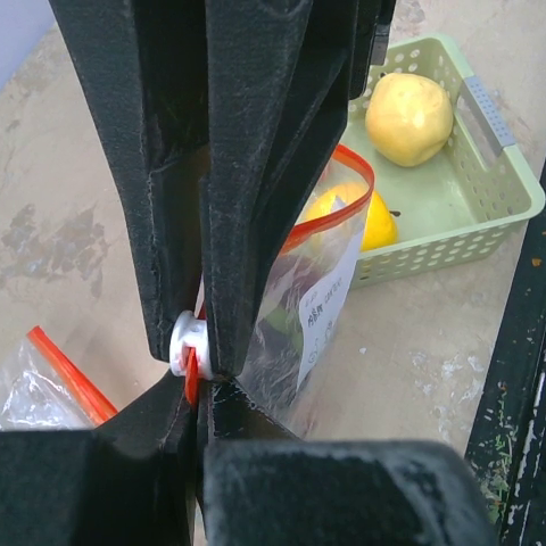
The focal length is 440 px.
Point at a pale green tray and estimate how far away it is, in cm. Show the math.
Pixel: (463, 199)
Edge pixels: (402, 42), (453, 264)
Apparent size = √((453 − 402)² + (264 − 42)²) = 228 px
Physical size ≈ 21.6 cm
Distance from the camera = focal length × physical size / apparent size = 440 × 21.6 / 228 = 41.7 cm
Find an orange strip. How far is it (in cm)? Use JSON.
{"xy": [89, 397], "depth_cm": 36.0}
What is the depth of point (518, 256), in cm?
39.2
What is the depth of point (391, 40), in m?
0.527
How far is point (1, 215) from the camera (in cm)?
54.3
